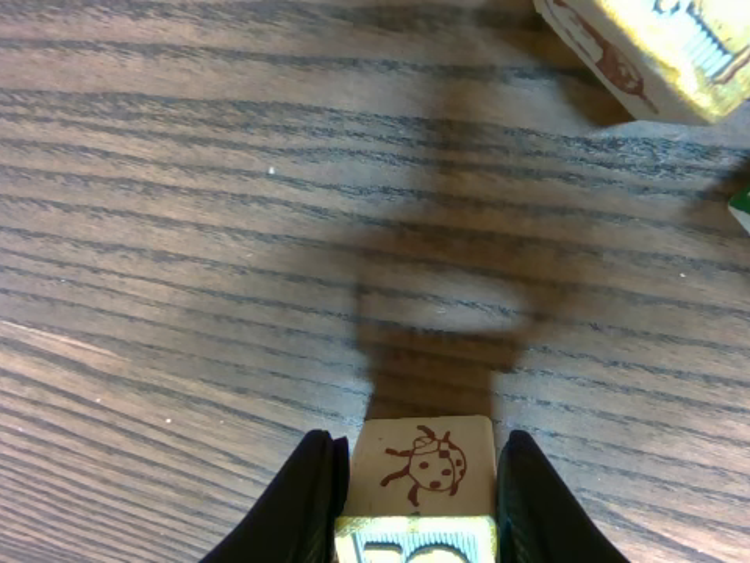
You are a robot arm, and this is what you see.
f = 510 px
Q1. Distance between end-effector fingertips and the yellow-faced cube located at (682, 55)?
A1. around 0.08 metres

